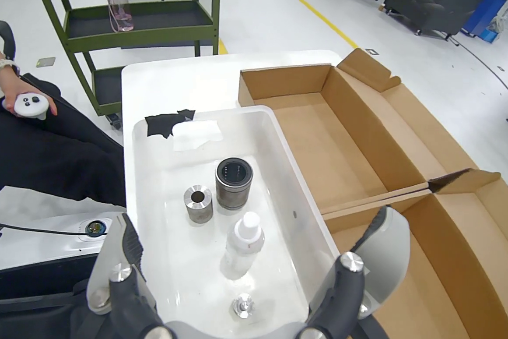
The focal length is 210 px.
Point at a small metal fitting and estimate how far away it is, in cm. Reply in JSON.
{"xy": [242, 306], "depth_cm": 26.8}
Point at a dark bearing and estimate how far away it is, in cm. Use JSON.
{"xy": [232, 184], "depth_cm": 27.1}
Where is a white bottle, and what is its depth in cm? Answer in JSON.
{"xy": [244, 244], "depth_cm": 19.5}
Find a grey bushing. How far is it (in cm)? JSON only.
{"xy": [197, 202], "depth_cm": 29.3}
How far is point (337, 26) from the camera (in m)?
2.118
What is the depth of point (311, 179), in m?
0.371
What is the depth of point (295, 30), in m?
1.935
